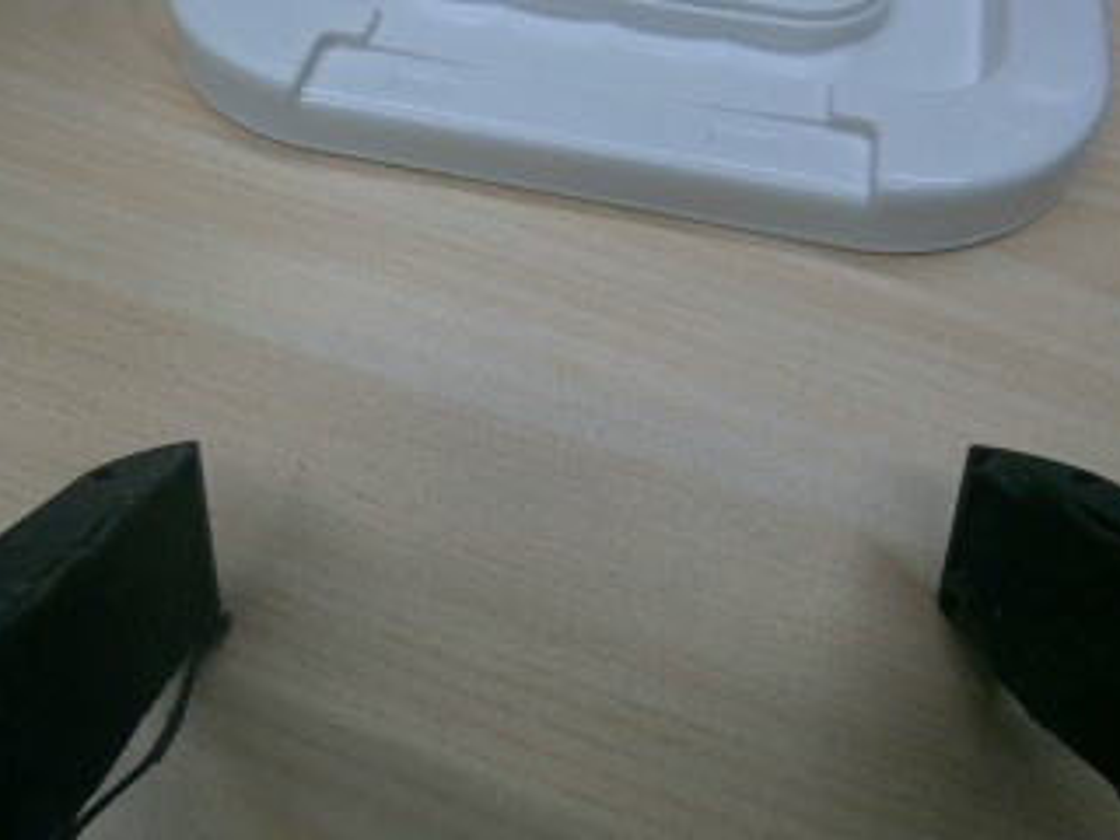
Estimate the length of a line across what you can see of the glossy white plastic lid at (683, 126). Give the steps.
Actual span ~ 13.9 cm
Opposite edges: (250, 126), (1093, 126)
Apparent span = 1093 - 250 = 843 px
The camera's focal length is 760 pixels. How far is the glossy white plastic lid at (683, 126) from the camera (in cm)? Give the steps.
Distance = focal length * actual span / apparent span = 760 * 13.9 / 843 = 12.5 cm
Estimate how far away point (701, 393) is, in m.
0.111
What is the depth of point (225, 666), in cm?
9.4
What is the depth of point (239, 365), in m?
0.114
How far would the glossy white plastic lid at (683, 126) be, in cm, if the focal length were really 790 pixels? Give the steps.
Distance = focal length * actual span / apparent span = 790 * 13.9 / 843 = 13.0 cm
